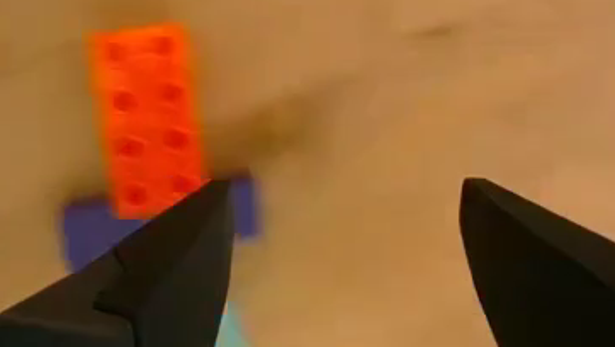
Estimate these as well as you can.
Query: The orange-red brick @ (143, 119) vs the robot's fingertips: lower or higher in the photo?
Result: higher
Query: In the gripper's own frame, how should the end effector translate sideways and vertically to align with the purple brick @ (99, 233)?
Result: 3.3 inches to the left; 2.5 inches down
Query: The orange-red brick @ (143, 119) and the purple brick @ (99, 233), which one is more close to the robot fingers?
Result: orange-red brick
